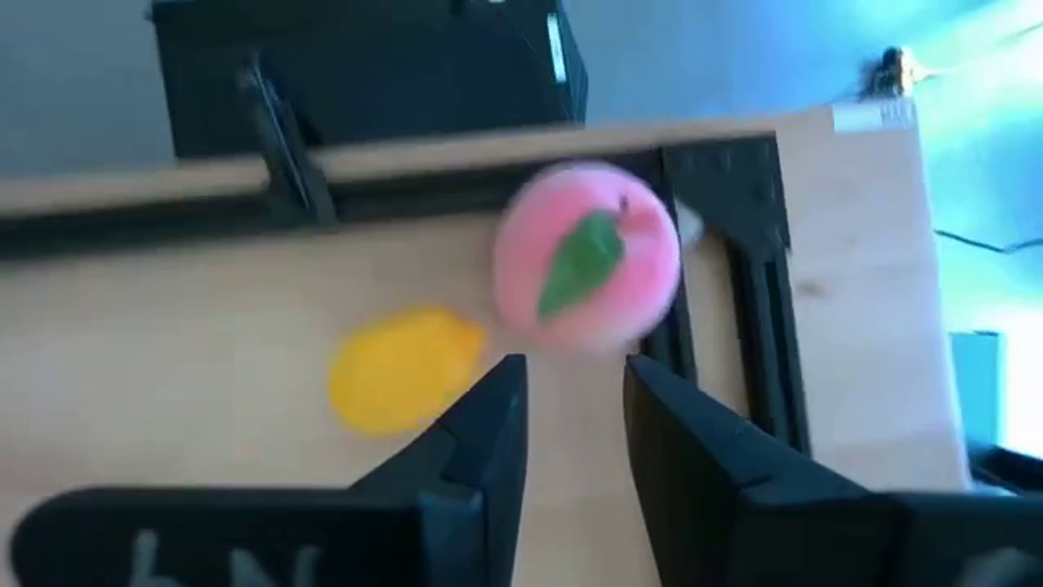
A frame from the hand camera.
true length of the green leaf (meters) = 0.040
object width the green leaf (meters) = 0.021
real distance the green leaf at (589, 255) to the yellow lemon at (408, 359) (meters) = 0.082
the yellow lemon camera depth (meters) = 0.207
